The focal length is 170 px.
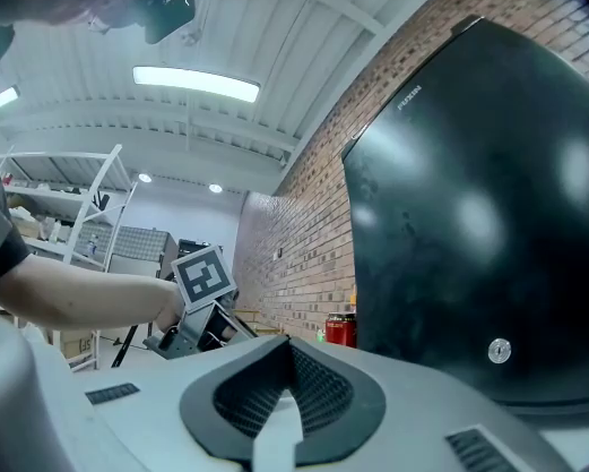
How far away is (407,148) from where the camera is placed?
0.693 ft

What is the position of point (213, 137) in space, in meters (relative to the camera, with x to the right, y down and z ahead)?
(-1.094, -1.360, 2.063)

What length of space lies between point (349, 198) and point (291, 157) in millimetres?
1981

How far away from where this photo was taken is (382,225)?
244 mm

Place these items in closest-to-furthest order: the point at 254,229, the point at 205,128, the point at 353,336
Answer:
the point at 353,336
the point at 205,128
the point at 254,229

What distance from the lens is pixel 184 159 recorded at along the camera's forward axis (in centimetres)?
193.7

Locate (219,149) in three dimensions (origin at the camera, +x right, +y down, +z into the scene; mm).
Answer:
(-998, -1179, 2109)

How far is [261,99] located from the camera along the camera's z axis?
5.341ft

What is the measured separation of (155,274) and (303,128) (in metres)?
2.81

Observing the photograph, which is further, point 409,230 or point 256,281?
point 256,281

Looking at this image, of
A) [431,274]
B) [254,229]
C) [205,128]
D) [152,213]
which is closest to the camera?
[431,274]

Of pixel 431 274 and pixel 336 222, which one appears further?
pixel 336 222

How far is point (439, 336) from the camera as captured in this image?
0.411ft

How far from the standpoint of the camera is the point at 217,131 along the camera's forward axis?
198.8 centimetres

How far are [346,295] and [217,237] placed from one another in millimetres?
5223

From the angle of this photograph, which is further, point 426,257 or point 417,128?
point 417,128

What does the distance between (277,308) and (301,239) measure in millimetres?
722

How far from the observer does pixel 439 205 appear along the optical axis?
0.16 metres

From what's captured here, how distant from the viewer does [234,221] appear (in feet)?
18.16

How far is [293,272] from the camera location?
140.1cm

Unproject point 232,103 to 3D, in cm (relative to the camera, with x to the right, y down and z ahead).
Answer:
(-69.4, -152.3, 165.2)

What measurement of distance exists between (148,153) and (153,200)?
3.74 metres

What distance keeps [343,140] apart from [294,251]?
933 mm
